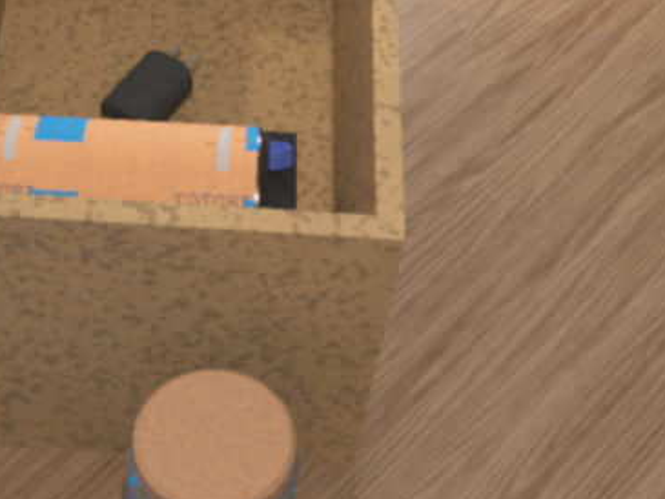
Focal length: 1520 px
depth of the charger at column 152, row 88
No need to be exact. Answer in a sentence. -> The distance between the lens and the charger at column 152, row 88 is 76 centimetres.
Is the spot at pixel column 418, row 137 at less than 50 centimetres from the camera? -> no
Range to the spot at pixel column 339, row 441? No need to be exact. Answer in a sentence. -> From the lens, the spot at pixel column 339, row 441 is about 67 centimetres away.
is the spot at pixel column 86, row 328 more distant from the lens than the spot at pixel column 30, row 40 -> no
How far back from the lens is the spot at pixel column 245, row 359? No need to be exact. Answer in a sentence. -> The spot at pixel column 245, row 359 sits 61 centimetres from the camera.
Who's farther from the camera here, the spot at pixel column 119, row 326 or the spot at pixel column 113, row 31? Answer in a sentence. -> Seen from the camera, of the spot at pixel column 119, row 326 and the spot at pixel column 113, row 31 the further one is the spot at pixel column 113, row 31.
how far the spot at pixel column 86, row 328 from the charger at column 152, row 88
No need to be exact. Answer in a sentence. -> The real-world distance between the spot at pixel column 86, row 328 and the charger at column 152, row 88 is approximately 20 centimetres.
